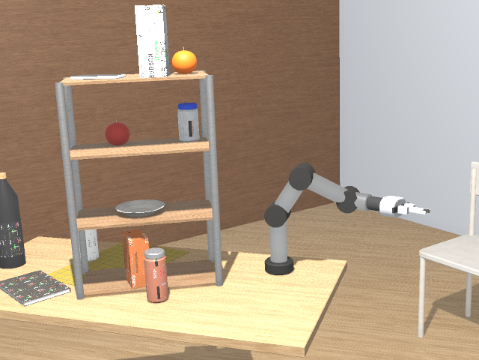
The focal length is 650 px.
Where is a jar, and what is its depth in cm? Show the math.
Location: (188, 122)
Edges: (187, 102), (189, 141)
Apparent size = √((189 − 187)² + (141 − 102)²) = 39 px
Physical size ≈ 11.5 cm
Depth = focal length × physical size / apparent size = 650 × 11.5 / 39 = 191.7 cm
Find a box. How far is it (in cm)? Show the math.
Location: (152, 40)
Edges: (150, 5), (154, 76)
Apparent size = √((154 − 150)² + (76 − 5)²) = 71 px
Physical size ≈ 18.9 cm
Depth = focal length × physical size / apparent size = 650 × 18.9 / 71 = 173.0 cm
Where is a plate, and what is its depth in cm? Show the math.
Location: (140, 207)
Edges: (115, 208), (161, 208)
Apparent size = 161 − 115 = 46 px
Physical size ≈ 13.6 cm
Depth = focal length × physical size / apparent size = 650 × 13.6 / 46 = 192.2 cm
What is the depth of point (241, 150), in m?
5.18
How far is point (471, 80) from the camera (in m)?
4.56
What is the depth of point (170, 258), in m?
2.18
